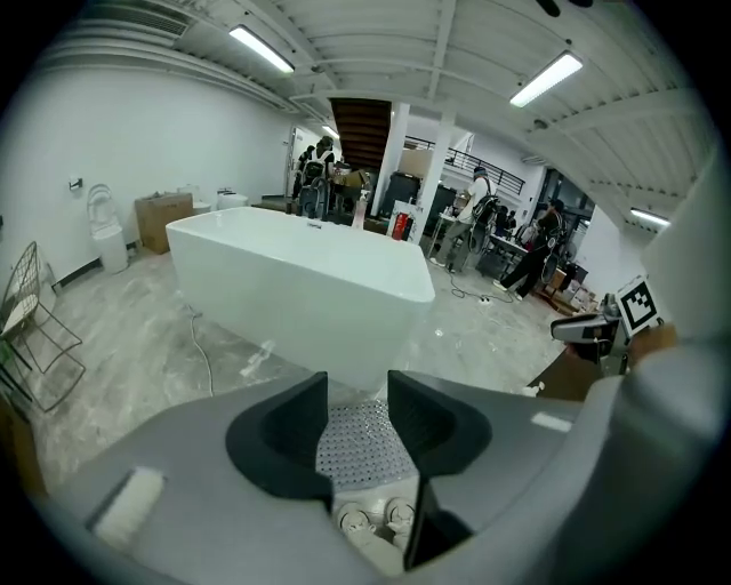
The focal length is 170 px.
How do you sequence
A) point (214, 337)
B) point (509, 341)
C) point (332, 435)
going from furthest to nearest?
1. point (509, 341)
2. point (214, 337)
3. point (332, 435)

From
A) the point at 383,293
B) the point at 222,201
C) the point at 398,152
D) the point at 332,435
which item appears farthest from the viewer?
the point at 398,152

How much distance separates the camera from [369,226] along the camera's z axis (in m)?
3.241

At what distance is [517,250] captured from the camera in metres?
2.510

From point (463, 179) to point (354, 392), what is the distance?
9.307 metres

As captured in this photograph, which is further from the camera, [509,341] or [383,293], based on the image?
[509,341]

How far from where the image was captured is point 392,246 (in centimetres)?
94.6

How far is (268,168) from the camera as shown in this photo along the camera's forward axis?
11.006 ft

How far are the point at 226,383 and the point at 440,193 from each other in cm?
385.2

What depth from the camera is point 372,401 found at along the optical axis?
736 mm

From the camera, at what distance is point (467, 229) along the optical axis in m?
2.260

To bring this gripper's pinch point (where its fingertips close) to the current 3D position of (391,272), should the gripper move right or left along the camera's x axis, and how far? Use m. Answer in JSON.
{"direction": "right", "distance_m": 0.101}

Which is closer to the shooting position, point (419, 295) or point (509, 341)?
point (419, 295)

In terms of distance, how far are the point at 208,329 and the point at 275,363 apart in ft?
1.654

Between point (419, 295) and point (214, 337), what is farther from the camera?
point (214, 337)

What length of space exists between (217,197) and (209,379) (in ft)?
11.057

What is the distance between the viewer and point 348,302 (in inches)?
21.35

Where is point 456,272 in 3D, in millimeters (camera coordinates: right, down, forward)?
(1591, -307, 2672)

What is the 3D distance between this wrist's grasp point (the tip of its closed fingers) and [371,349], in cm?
54.0

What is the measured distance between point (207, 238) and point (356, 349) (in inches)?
30.79

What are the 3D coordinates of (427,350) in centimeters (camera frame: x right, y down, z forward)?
(45.1, 40.4, 109.6)

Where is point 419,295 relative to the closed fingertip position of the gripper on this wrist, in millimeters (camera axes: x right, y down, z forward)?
(172, -39, 406)

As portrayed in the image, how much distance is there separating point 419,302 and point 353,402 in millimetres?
573

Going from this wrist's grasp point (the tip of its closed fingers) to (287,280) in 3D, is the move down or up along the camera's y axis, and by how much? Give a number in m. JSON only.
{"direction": "up", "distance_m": 0.089}

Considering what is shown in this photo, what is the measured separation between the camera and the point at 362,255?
2.319ft

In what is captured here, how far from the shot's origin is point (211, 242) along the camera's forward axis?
57.6 centimetres

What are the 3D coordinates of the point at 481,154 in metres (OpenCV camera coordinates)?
(5.406, -6.133, 5.630)
